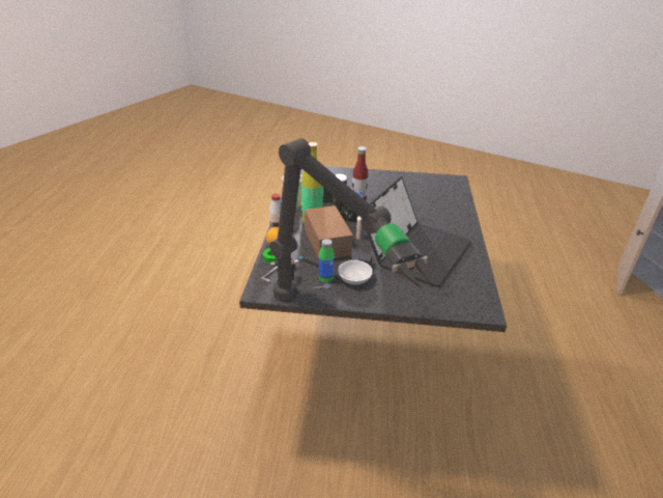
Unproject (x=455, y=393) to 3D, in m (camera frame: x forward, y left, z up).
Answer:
(1.996, -0.494, -0.577)

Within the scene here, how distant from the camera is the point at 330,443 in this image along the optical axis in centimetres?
179.7

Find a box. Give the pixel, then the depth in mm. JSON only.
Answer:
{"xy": [329, 228], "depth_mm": 1674}

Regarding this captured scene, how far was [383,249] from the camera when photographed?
1.20 metres

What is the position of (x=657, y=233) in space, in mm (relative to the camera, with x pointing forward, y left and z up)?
(2499, -1628, 75)

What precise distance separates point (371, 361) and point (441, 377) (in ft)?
0.97

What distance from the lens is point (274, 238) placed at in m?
1.68

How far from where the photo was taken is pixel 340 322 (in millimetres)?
2323

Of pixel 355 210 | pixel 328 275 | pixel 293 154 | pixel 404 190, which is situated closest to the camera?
pixel 293 154

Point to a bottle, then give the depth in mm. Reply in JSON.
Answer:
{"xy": [326, 261], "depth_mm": 1528}

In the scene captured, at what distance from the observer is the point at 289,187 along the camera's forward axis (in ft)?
4.15

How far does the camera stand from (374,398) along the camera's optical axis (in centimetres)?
196.5

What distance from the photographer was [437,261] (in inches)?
65.25

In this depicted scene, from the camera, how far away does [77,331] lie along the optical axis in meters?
2.23

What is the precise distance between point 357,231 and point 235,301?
919 mm

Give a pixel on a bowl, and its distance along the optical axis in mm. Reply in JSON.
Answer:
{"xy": [354, 272], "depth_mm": 1611}

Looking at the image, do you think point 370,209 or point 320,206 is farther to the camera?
point 320,206

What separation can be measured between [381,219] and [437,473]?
3.220 feet

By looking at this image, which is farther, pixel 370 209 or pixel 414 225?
pixel 414 225

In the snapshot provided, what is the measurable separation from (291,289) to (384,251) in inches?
15.61
